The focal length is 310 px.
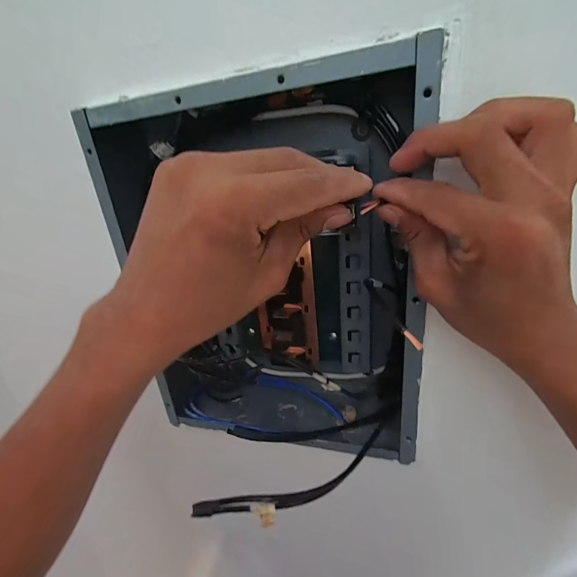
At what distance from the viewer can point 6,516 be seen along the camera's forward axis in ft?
0.52

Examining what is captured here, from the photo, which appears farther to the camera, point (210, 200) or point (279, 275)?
point (279, 275)

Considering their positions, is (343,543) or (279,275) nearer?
(279,275)

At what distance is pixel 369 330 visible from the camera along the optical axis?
30.2 cm

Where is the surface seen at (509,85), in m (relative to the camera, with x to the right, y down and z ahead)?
(0.317, -0.292, 0.446)

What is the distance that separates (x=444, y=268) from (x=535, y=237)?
0.149 ft

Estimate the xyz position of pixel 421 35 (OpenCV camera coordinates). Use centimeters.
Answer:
(7.0, -13.3, 16.3)

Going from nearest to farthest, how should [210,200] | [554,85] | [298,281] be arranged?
[210,200], [298,281], [554,85]

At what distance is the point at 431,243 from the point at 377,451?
0.644ft

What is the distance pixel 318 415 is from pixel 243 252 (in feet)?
0.84

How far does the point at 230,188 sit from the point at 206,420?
0.943 feet

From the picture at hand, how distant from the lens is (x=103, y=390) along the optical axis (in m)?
0.15

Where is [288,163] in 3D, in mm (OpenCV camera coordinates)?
(0, -56, 138)

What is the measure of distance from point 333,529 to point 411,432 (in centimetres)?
141.2

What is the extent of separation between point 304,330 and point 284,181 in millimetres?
221

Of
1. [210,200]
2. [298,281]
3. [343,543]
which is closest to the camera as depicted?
[210,200]

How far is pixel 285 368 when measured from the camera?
35.1cm

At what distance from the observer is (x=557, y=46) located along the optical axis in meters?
0.40

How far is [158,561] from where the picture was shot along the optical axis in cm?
80.5

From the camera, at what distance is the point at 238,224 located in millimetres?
114

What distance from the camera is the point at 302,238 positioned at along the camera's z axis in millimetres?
161

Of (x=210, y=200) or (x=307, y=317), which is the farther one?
(x=307, y=317)

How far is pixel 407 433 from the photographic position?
25.3cm
